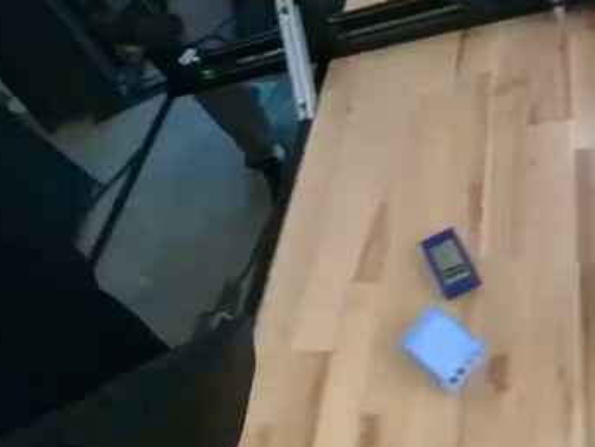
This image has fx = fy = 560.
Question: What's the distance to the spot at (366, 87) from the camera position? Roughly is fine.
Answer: The spot at (366, 87) has a depth from the camera of 71 centimetres.

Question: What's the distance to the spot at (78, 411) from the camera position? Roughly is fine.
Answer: The spot at (78, 411) has a depth from the camera of 7 centimetres.

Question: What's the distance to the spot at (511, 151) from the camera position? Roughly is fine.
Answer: The spot at (511, 151) has a depth from the camera of 54 centimetres.

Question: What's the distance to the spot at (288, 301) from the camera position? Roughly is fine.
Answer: The spot at (288, 301) has a depth from the camera of 58 centimetres.

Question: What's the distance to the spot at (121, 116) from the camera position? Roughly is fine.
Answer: The spot at (121, 116) has a depth from the camera of 293 centimetres.

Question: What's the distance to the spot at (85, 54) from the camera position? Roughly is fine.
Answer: The spot at (85, 54) has a depth from the camera of 268 centimetres.

